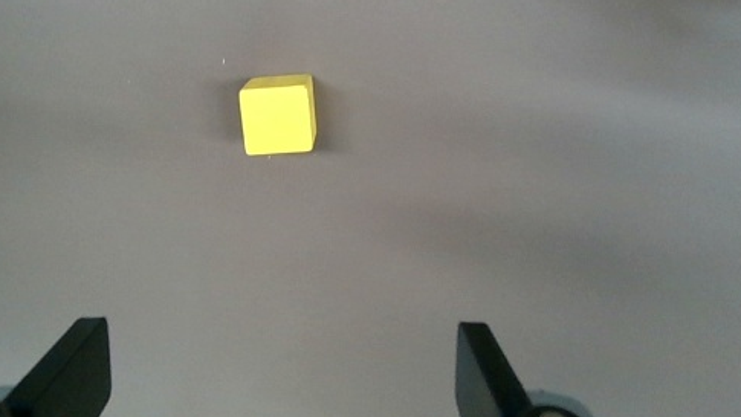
[request] The distance from the gripper fingertips to the block is what, in cm? Just the number.
[reply] 26.9
